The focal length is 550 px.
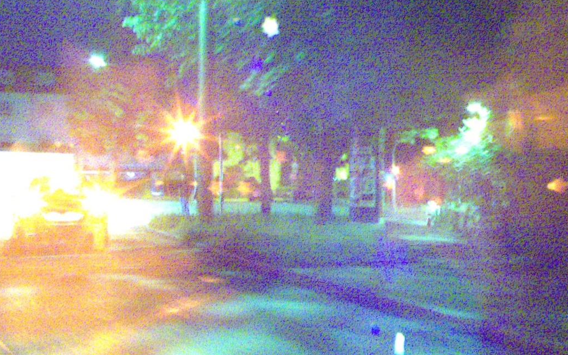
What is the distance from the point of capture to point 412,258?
36.6ft

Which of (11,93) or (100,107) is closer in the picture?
(100,107)

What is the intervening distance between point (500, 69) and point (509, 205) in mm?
5736

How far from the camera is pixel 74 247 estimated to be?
34.3ft

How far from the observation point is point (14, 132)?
1839 inches

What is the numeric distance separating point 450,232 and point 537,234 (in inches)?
426

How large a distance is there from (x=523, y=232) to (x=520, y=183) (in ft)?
3.96

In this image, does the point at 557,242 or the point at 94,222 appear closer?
the point at 94,222

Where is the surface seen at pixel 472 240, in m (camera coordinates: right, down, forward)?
(6.43, 2.09, 18.75)

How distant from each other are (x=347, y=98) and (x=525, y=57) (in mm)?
4258

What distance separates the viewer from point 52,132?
1868 inches

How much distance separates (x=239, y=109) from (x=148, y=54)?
3560 millimetres

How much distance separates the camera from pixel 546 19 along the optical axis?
5799 mm

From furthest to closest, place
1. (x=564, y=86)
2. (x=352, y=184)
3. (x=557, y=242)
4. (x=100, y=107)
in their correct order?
(x=352, y=184) > (x=100, y=107) > (x=557, y=242) > (x=564, y=86)

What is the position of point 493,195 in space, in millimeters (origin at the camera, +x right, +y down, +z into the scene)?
(5603, 474, 14614)

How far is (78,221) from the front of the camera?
10374 millimetres

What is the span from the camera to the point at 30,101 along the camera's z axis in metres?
46.4

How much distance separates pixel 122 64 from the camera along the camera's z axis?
35.0m

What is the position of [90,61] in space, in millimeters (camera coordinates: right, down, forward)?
(-12716, -7434, 36089)

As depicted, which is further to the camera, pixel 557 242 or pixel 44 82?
pixel 44 82

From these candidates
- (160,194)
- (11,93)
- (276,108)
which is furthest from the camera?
(160,194)

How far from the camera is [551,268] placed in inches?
450

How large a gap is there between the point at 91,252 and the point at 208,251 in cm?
218
